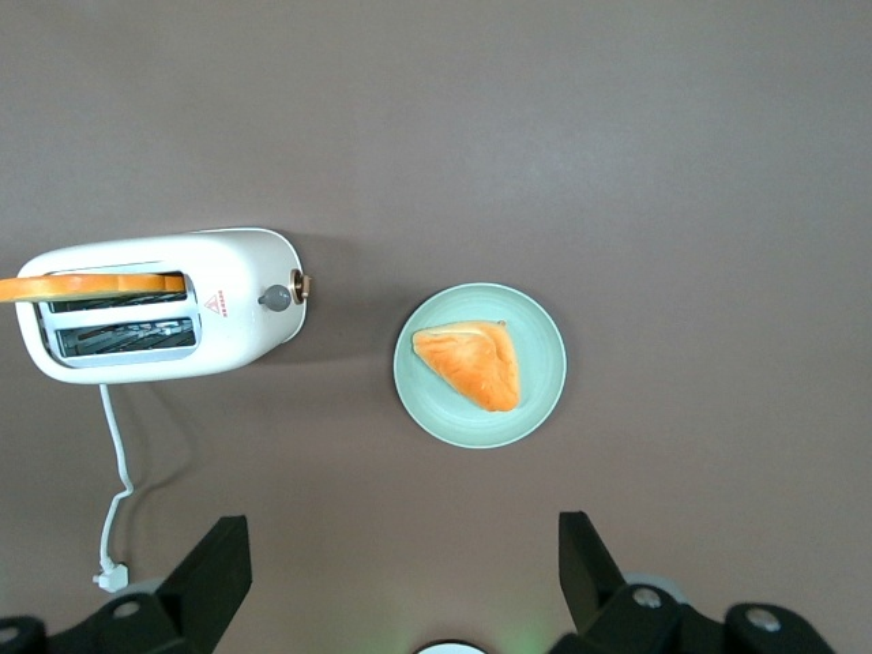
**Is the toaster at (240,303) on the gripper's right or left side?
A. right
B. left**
B. left

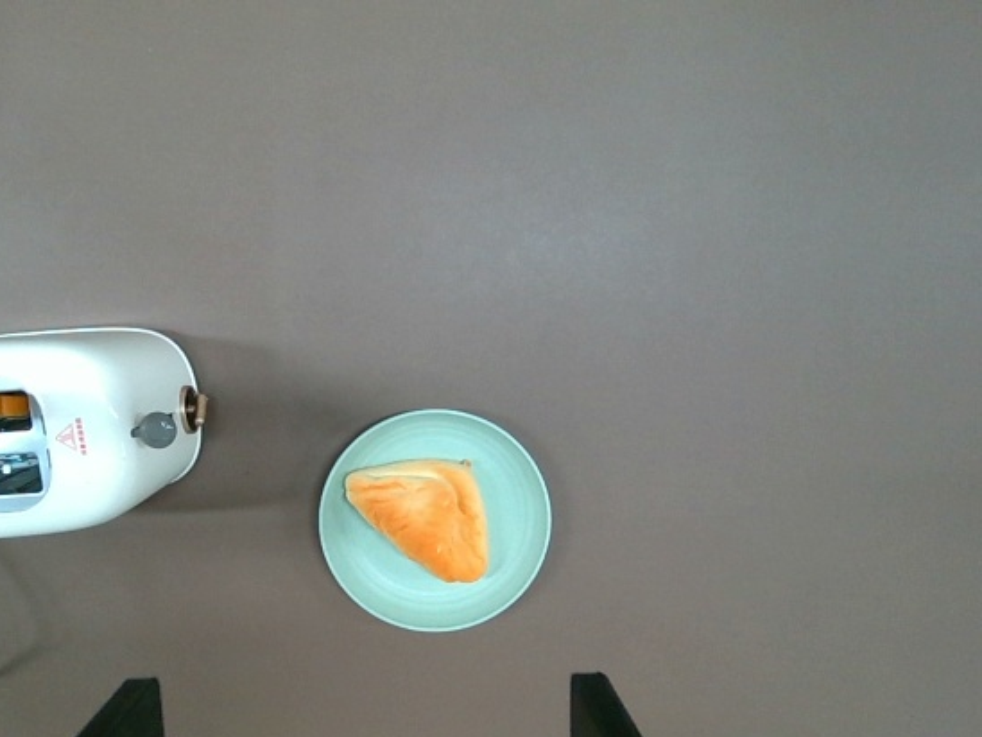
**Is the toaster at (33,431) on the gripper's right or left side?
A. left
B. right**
A. left

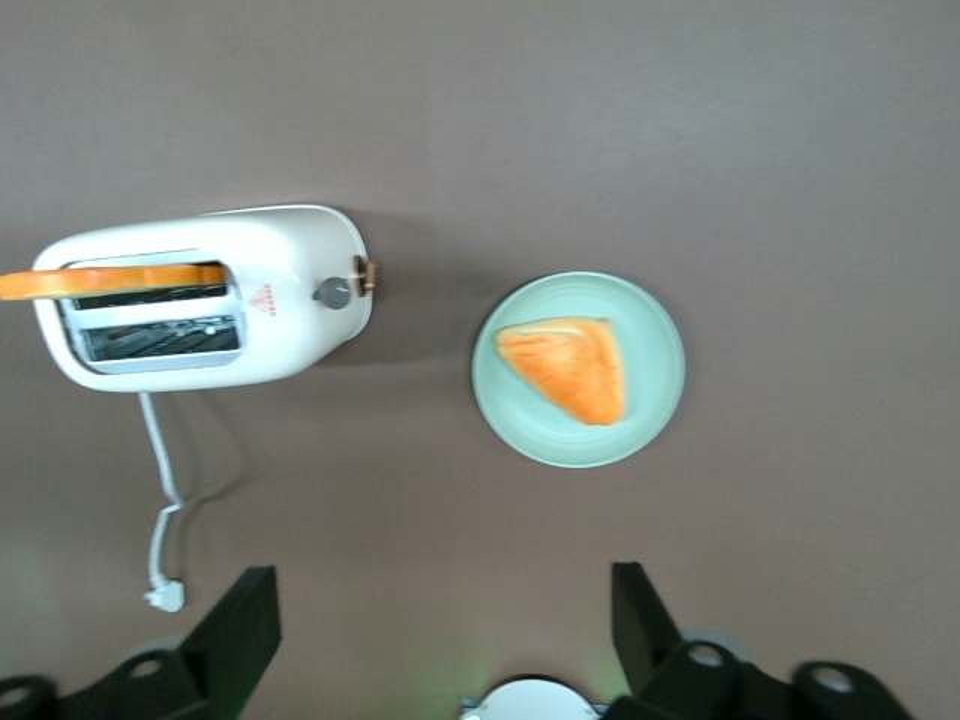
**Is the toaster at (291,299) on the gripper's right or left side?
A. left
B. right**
A. left

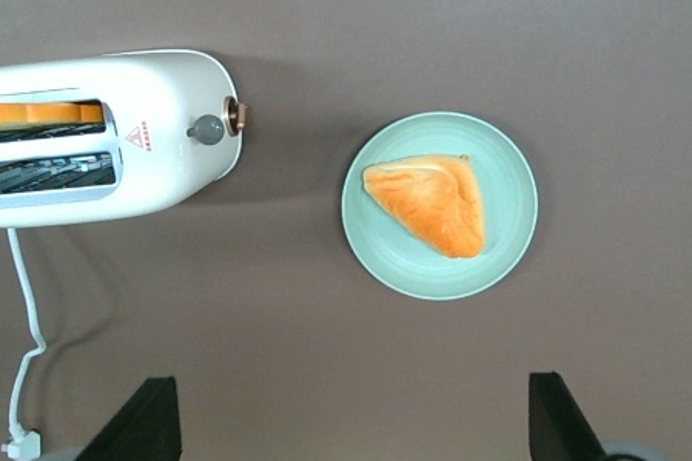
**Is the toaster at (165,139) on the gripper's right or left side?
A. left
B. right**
A. left

